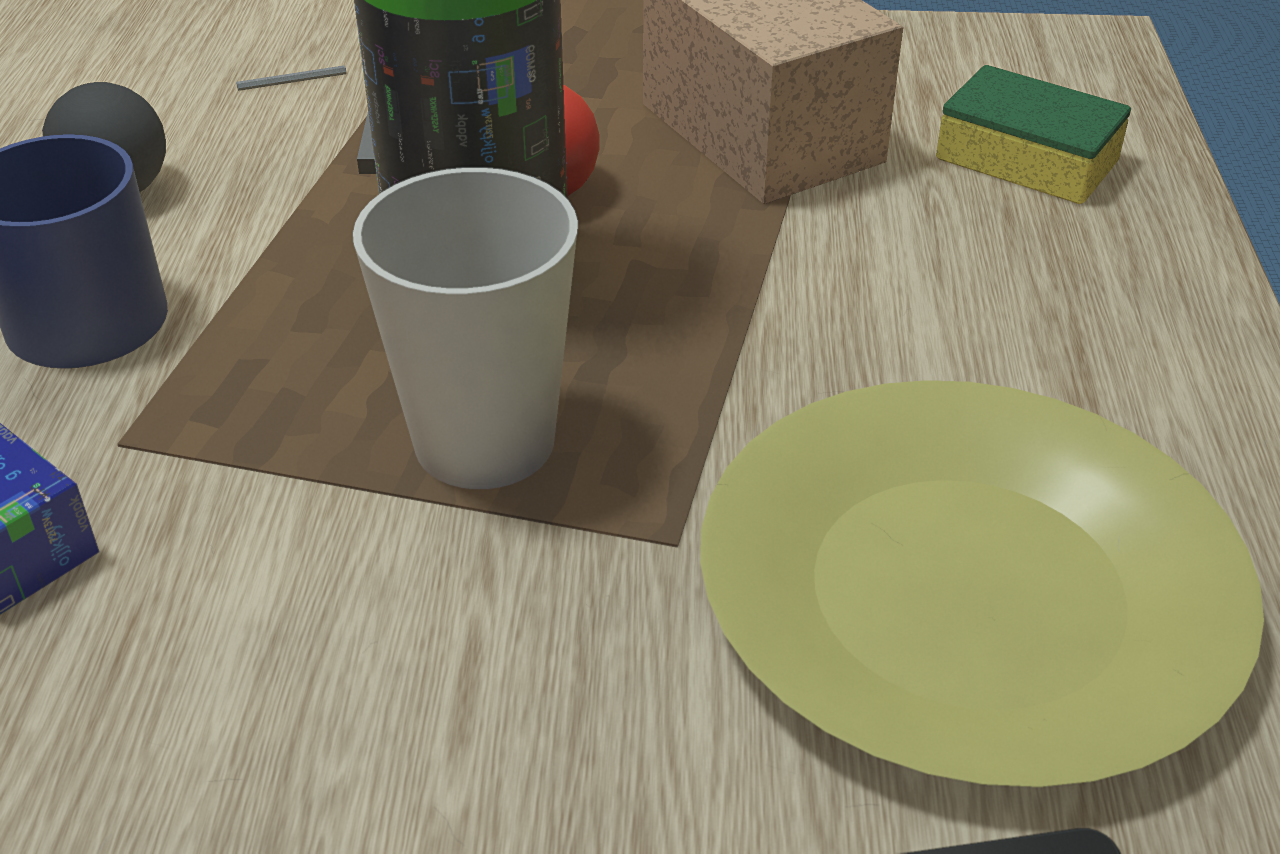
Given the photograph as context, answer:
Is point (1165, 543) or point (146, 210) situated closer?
point (1165, 543)

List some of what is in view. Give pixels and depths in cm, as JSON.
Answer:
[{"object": "sponge", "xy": [1032, 133], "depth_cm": 78.8}, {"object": "box", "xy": [774, 86], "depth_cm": 74.9}]

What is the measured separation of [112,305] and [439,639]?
237mm

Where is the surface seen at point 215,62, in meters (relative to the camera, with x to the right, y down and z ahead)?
(-0.255, -0.219, 0.913)

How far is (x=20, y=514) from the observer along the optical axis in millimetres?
568

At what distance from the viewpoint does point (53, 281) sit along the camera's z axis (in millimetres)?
663

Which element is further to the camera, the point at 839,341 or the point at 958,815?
the point at 839,341

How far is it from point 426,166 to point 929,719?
31.7 cm

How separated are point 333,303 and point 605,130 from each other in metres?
0.206

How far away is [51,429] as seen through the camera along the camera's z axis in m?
0.663

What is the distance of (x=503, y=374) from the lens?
1.921 ft

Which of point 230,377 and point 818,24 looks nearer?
point 230,377

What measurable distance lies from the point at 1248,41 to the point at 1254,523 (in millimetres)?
2450

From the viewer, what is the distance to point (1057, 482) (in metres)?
0.627

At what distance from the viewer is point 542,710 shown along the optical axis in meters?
0.548

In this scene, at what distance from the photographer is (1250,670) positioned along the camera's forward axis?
536mm

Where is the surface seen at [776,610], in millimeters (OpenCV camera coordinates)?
(51, 69, 569)

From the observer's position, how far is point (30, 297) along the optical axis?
2.192ft
